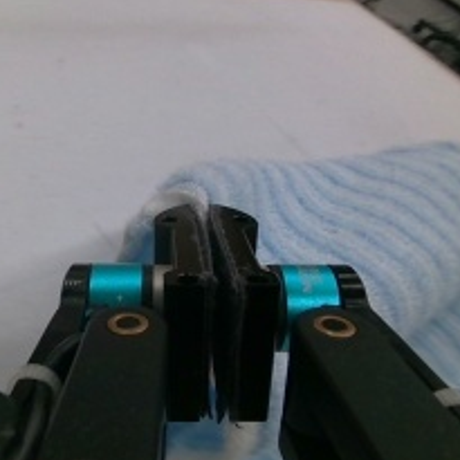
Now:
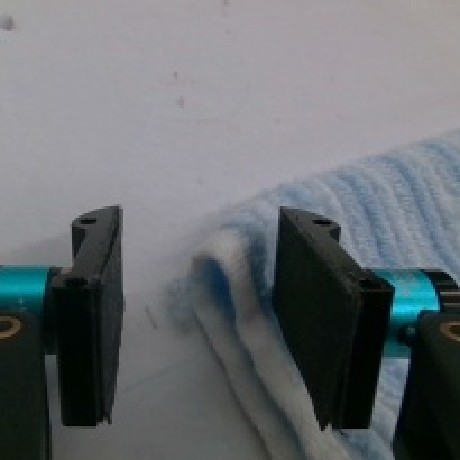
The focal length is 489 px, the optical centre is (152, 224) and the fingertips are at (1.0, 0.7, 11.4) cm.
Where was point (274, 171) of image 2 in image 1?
[93, 174]
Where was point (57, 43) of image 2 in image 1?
out of view
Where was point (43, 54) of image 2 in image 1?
out of view
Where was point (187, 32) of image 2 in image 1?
[29, 79]
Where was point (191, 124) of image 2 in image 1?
[28, 140]
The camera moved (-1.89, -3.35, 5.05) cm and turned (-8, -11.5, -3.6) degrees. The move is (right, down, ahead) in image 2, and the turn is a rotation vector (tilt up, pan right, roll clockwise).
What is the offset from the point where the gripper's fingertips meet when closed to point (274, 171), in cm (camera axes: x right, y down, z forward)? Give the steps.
In image 1: (93, 174)
Lens distortion: small
Without the rotation = (93, 174) rotated by (8, 11.5, 3.6) degrees = (197, 103)
Shift in x = 197 − 274 = -77 px
Pixels from centre = 197 − 152 = 45 px
Depth = (focal length × move right − pixels from centre × move ahead) / shift = (489 × (-1.89) − 45 × 5.05) / (-77) = (-924.21 − 227.25) / (-77) = -1151.46 / (-77) = 15.0 cm
Right of the camera = (x − centre x) × depth / focal length = (274 − 152) × 15.0 / 489 = 3.7 cm
Down from the camera = (y − centre y) × depth / focal length = (171 − 224) × 15.0 / 489 = -1.6 cm
Offset = (right, down, depth) − fingertips = (3.7, -1.6, 15.0) − (1.0, 0.7, 11.4) = (2.7, -2.3, 3.6) cm
If I closed now, would that point be between the fingertips? no
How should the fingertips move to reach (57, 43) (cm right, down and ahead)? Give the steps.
In image 1: out of view, so can't triangulate
Estimated depth ≈ 15.1 cm
Right of the camera = (x − centre x) × depth / focal length = (57 − 152) × 15.1 / 489 = -2.9 cm
Down from the camera = (y − centre y) × depth / focal length = (43 − 224) × 15.1 / 489 = -5.6 cm
Offset = (right, down, depth) − fingertips = (-2.9, -5.6, 15.1) − (1.0, 0.7, 11.4) = (-3.9, -6.3, 3.7) cm
If I closed now, would that point be between the fingertips? no
